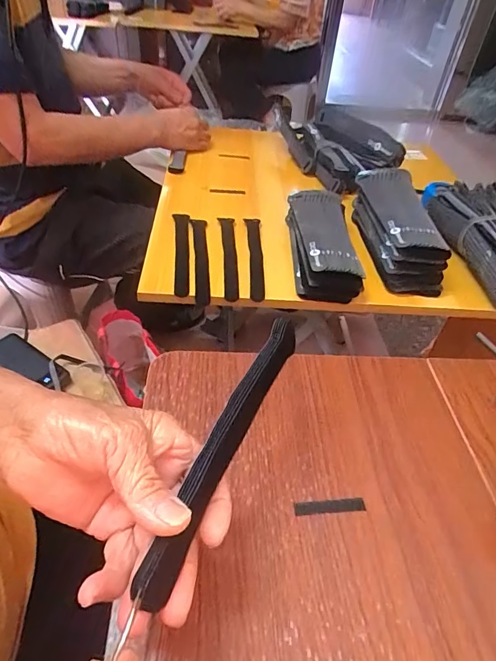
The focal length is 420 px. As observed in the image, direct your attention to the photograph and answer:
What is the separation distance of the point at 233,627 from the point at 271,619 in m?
0.024

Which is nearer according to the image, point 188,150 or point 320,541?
point 320,541

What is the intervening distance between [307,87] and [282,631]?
248.7 cm

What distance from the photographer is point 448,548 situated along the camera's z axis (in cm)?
30.7

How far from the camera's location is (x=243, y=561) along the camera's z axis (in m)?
0.287

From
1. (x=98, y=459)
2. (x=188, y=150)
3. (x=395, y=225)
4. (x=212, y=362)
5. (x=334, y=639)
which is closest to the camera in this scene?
(x=98, y=459)

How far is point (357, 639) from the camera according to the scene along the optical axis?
0.869 ft

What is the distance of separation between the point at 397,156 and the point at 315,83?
171.9cm

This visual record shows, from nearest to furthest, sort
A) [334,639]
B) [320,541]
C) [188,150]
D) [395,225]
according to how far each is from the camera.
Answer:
[334,639], [320,541], [395,225], [188,150]

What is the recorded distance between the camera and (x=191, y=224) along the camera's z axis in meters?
0.652

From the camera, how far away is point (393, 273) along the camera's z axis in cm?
56.6

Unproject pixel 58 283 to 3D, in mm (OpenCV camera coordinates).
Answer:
(-373, -93, 830)

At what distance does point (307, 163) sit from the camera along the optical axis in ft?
2.677

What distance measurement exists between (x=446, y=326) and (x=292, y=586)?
2.406 ft

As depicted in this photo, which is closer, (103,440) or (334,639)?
(103,440)

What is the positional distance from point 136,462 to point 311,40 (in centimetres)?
239.6

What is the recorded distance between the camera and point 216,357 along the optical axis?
419mm

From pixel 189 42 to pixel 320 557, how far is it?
2.738 metres

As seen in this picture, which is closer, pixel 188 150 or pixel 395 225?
pixel 395 225

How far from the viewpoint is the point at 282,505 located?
31.9 centimetres

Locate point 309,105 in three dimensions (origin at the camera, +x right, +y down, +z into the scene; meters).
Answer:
(0.345, -1.264, 2.362)

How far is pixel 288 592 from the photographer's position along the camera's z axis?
0.280 meters

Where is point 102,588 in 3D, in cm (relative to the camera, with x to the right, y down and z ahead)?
(-7.0, 12.4, 20.3)
